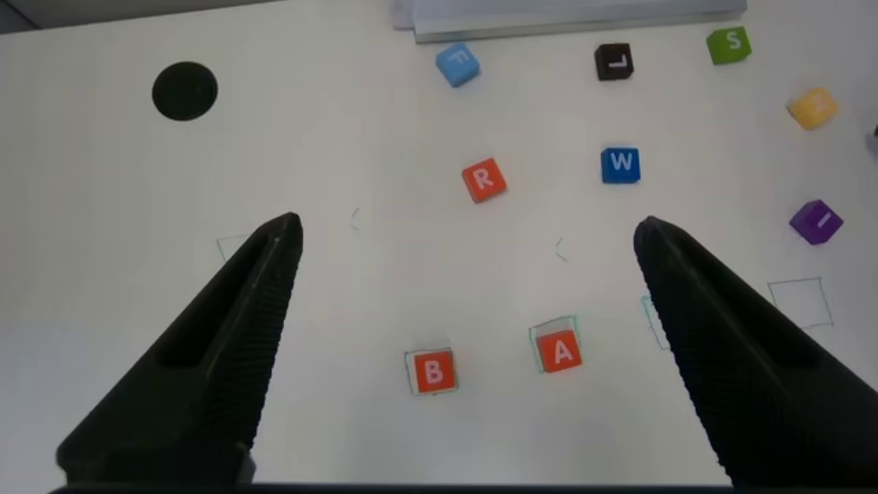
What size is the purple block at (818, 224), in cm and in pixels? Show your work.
True size ≈ 3.4 cm
Edges: (802, 208), (830, 236)
Size in the image = sqrt((830 - 802)^2 + (236 - 208)^2) = 40 px
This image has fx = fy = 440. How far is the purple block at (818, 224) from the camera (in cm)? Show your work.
Depth = focal length * true size / size in the image = 440 * 3.4 / 40 = 37.4 cm
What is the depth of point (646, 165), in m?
0.418
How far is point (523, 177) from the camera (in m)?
0.409
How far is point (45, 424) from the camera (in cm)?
35.3
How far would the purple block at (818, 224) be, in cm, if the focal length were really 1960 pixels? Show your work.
Depth = focal length * true size / size in the image = 1960 * 3.4 / 40 = 166.6 cm
